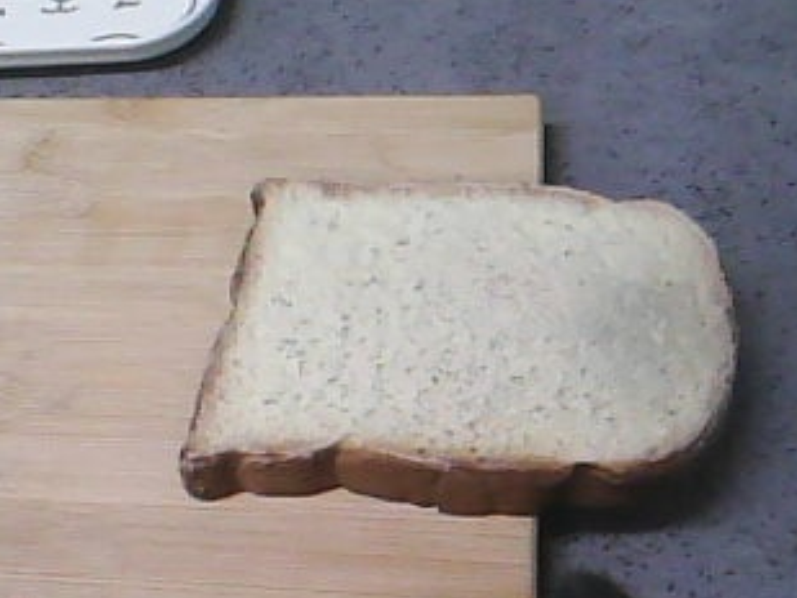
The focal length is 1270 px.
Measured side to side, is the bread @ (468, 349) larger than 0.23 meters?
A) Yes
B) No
B
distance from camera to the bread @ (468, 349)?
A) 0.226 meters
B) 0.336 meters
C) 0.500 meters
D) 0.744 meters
B
